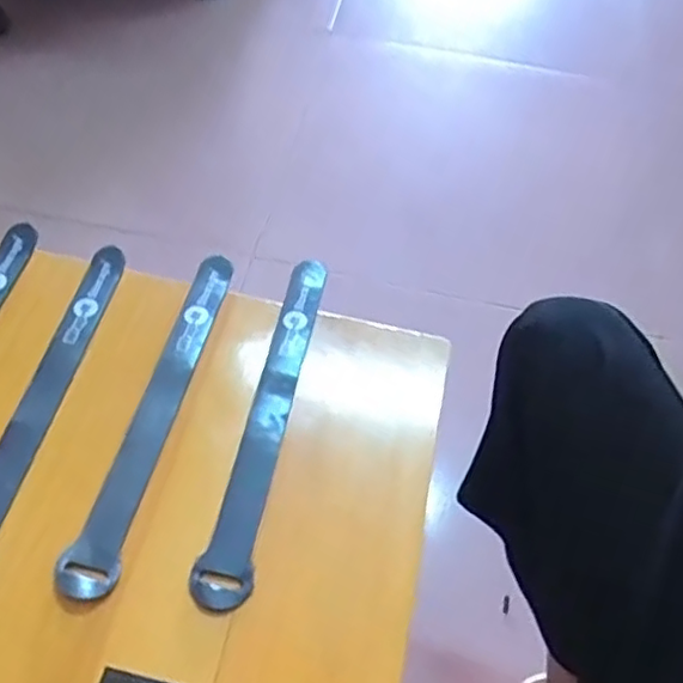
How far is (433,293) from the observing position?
1484 millimetres

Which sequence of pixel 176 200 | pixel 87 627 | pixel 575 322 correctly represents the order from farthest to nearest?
pixel 176 200 → pixel 575 322 → pixel 87 627

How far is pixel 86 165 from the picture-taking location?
1.41 m

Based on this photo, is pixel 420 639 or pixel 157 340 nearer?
pixel 157 340

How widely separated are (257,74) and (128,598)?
115.0 cm

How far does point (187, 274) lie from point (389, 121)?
553 millimetres

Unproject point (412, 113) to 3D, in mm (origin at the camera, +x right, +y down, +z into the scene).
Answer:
(117, -382, 1261)

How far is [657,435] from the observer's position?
1.707 ft

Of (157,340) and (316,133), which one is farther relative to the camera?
(316,133)

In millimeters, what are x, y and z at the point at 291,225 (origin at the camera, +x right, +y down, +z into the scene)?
(-102, -232, 1484)

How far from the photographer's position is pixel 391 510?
350mm

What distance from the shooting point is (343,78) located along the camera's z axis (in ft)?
4.13

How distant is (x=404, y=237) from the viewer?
1.45m

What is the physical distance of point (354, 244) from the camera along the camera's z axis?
148.9 centimetres

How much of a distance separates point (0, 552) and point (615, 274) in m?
1.22

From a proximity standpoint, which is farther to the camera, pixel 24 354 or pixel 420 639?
pixel 420 639

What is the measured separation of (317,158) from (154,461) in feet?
3.66

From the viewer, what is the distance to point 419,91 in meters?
1.22

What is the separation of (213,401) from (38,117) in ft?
3.91

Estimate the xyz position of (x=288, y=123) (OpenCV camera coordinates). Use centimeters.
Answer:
(-9.6, -39.3, 135.0)

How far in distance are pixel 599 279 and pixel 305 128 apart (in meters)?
0.59

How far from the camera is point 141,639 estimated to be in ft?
0.98

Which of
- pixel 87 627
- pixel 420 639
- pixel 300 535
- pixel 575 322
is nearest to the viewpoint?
pixel 87 627
